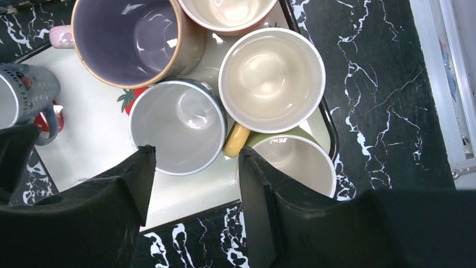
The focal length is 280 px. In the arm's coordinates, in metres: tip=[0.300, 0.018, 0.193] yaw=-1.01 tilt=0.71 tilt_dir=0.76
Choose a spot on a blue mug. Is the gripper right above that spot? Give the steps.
Blue mug: at (1, 93)
Spot straight below the gripper: (225, 105)
Gap right in the image ≈ -0.242 m
Gap up in the image ≈ 0.017 m
Image right, in the arm's axes = (cos(yaw), sin(yaw)) = (cos(-1.01), sin(-1.01)) = (0.532, -0.847)
Image up, in the arm's axes = (-sin(yaw), cos(yaw)) = (0.847, 0.532)
Move = gap right × image right + gap up × image up = -0.242 × (0.532, -0.847) + 0.017 × (0.847, 0.532) = (-0.114, 0.214) m
Goal = tip + move = (0.300, 0.018) + (-0.114, 0.214) = (0.186, 0.232) m
Length of the move = √((-0.114)² + 0.214²) = 0.242 m
Lined up (within 0.02 m)? 0.242 ≥ 0.02, so no
